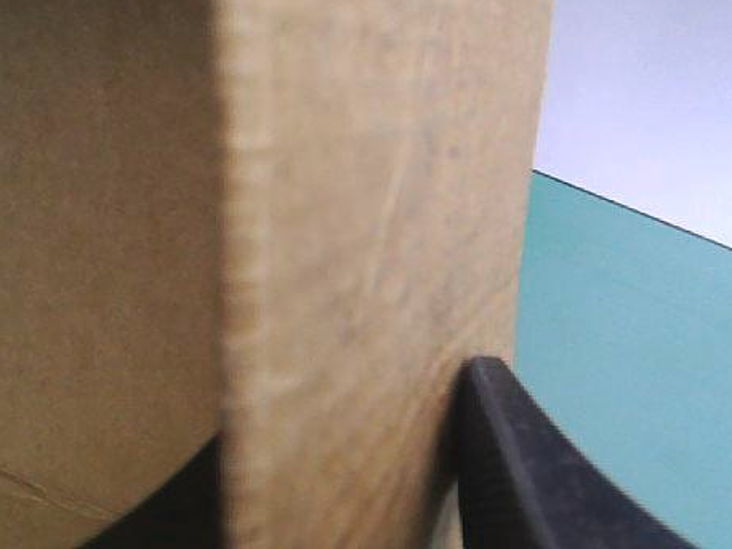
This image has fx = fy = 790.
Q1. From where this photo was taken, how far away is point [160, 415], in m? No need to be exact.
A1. It's about 0.18 m away.

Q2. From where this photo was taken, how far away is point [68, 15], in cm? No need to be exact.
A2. 16 cm, roughly.

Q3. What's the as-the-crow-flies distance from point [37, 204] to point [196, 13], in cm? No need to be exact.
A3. roughly 6 cm

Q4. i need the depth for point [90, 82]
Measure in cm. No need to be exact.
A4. It's 16 cm away.

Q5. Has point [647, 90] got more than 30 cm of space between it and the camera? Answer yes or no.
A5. Yes

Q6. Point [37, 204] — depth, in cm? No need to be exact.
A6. Roughly 17 cm from the viewpoint.

